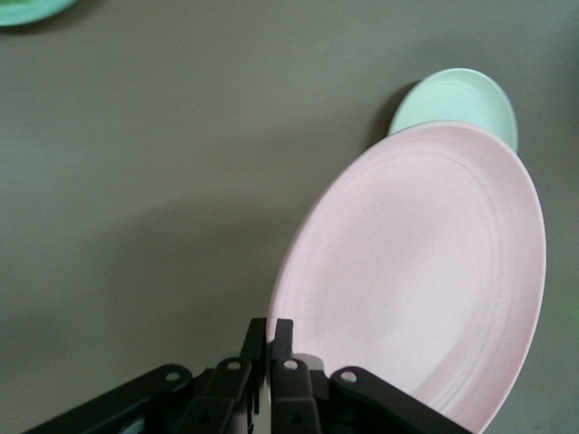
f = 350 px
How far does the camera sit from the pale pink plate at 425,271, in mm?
190 millimetres.
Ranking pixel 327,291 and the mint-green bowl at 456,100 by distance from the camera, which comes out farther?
The mint-green bowl at 456,100.
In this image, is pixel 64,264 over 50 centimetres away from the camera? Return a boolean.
False
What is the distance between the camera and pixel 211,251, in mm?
377 millimetres.
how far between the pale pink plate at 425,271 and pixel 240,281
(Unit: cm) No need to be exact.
25 centimetres.
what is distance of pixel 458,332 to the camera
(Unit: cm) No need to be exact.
21 centimetres.
